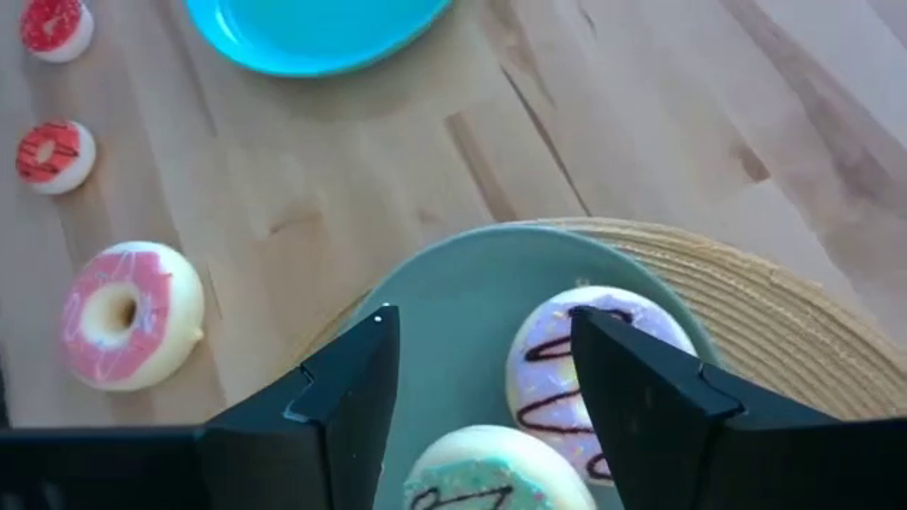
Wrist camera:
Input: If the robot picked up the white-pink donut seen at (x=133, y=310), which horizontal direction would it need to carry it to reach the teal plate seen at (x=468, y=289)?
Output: Right.
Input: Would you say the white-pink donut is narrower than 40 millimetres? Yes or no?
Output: No.
